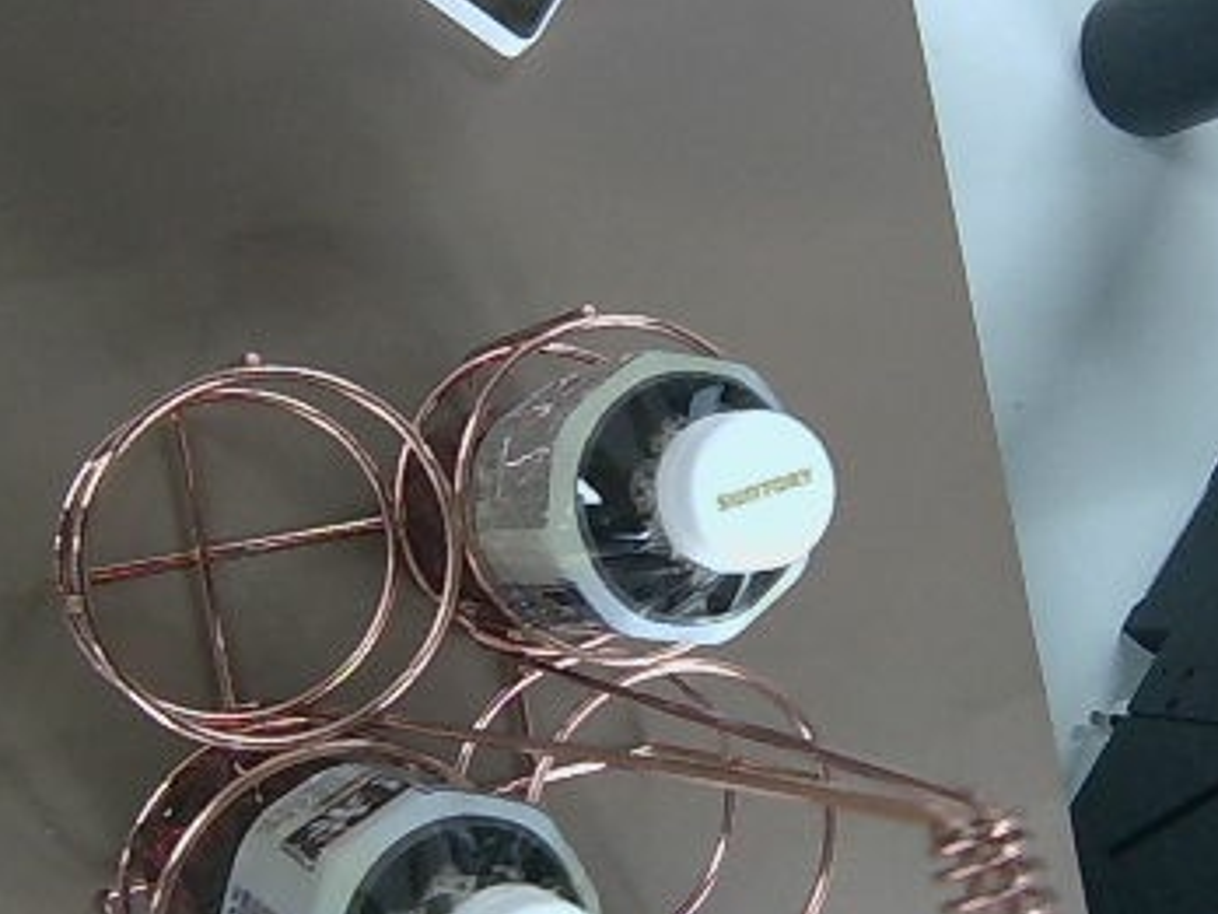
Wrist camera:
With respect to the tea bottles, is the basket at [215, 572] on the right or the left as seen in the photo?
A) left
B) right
A
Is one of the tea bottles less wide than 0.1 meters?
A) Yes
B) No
A
